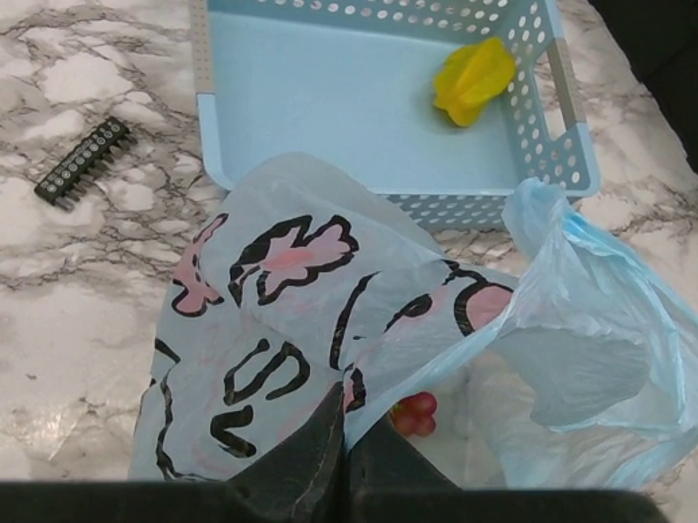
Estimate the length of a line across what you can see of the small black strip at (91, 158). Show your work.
True span ≈ 7.5 cm
Opposite edges: (49, 201), (124, 126)
Span in pixels = √((124 − 49)² + (201 − 126)²) = 106 px
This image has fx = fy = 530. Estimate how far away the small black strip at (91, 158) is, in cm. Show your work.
Depth = focal length × true span / span in pixels = 530 × 7.5 / 106 = 37.5 cm
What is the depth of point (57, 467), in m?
0.321
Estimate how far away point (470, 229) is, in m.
0.463
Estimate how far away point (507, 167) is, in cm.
49.1
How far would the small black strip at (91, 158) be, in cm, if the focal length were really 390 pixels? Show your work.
Depth = focal length × true span / span in pixels = 390 × 7.5 / 106 = 27.6 cm
